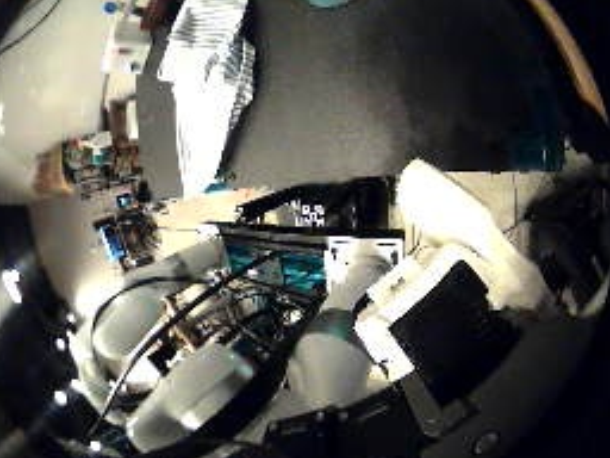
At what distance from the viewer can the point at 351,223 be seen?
0.76 metres

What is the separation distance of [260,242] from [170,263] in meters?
0.26

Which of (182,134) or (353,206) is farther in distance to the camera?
(353,206)

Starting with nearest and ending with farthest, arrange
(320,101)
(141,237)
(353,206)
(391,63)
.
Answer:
(391,63) < (320,101) < (353,206) < (141,237)

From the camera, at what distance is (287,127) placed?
215 mm

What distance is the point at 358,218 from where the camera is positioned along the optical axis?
74.8cm

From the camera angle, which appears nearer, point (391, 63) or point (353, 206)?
point (391, 63)

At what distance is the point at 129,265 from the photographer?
10.679 ft

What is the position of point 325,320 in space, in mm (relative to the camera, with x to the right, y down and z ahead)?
(26, 114, 213)

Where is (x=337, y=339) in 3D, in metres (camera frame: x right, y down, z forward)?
(0.036, 0.120, 0.179)

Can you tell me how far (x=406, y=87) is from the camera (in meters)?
0.13

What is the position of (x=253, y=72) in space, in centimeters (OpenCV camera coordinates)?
(-7.5, -23.6, 20.2)

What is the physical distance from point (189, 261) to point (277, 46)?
53.7 cm

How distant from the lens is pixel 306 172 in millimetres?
228

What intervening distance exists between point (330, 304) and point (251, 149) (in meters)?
0.26

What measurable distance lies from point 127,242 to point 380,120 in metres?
5.26

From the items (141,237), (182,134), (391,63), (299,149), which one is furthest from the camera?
(141,237)

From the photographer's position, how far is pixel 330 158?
20.5 cm

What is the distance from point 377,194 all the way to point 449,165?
1.843 ft

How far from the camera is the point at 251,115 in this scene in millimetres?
234

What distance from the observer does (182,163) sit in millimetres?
316

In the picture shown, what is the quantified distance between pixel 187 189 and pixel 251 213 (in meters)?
0.24

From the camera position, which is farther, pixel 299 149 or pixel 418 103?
pixel 299 149
